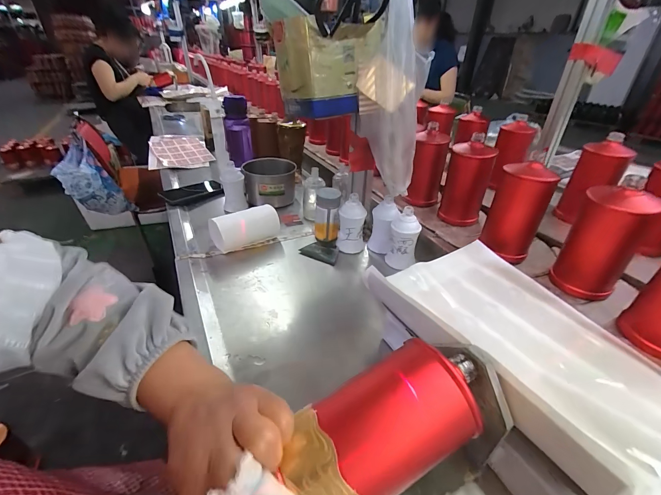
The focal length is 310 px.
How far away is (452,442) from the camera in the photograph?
0.795ft

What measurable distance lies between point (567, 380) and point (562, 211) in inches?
21.70

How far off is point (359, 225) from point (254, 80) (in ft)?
5.386

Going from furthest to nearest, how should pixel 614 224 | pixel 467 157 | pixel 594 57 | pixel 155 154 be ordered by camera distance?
pixel 155 154 > pixel 594 57 > pixel 467 157 > pixel 614 224

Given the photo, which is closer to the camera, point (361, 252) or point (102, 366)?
point (102, 366)

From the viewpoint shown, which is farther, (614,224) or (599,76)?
(599,76)

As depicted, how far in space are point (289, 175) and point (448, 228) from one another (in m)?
0.393

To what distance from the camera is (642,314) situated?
16.93 inches

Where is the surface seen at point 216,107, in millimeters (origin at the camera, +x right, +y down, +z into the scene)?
(-616, -757, 1672)

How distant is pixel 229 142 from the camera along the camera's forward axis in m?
0.953

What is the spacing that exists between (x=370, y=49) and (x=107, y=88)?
7.264ft

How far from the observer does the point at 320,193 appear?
0.657 meters

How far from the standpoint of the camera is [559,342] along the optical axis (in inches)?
15.32

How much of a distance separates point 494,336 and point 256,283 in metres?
0.381

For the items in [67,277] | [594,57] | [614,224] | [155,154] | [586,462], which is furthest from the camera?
[155,154]

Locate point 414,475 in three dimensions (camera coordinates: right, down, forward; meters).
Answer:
(0.064, 0.173, 0.235)

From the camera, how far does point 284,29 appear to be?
0.479m

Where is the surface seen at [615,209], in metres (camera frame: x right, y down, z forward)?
(0.407, -0.054, 0.442)

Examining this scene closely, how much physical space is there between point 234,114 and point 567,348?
2.931 feet

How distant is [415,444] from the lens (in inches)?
9.27

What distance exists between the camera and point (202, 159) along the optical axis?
42.57 inches

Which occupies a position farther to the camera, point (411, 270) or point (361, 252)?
point (361, 252)

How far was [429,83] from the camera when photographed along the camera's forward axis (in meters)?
1.742
